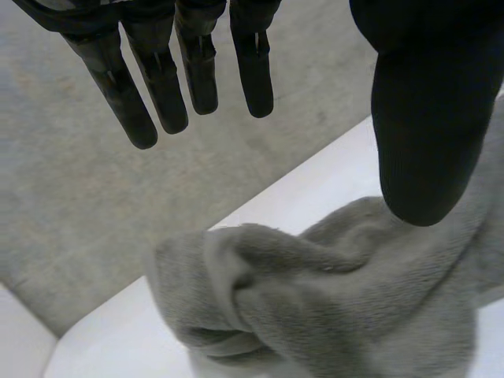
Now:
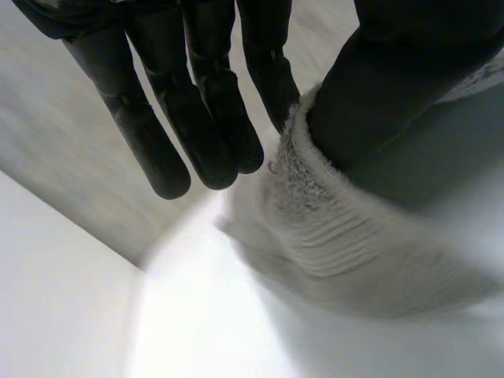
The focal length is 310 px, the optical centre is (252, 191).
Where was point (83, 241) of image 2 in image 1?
[7, 308]
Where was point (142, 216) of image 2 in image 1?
[76, 288]
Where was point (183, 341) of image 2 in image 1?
out of view
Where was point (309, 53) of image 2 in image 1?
[256, 168]
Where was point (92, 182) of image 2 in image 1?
[35, 250]
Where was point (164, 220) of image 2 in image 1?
[97, 294]
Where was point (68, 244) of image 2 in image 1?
out of view
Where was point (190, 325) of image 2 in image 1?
out of view
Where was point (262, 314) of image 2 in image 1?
out of view
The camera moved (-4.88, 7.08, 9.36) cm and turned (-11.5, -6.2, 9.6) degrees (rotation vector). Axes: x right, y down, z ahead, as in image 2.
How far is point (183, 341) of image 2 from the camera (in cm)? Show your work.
In image 1: out of view, so can't triangulate
Depth by eye ≈ 33.8 cm
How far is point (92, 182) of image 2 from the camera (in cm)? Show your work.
In image 1: (35, 250)
Lens distortion: small
With the camera's turn undone = (35, 250) rotated by (11.5, 6.2, -9.6) degrees = (93, 215)
Shift in y = 215 - 182 = 33 px
Pixels from centre = 215 - 191 = 24 px
Depth = (focal length * move down - pixels from centre * move ahead) / shift = (310 * 7.08 - 24 * 9.36) / 33 = (2194.8 - 224.64) / 33 = 1970.16 / 33 = 59.7 cm
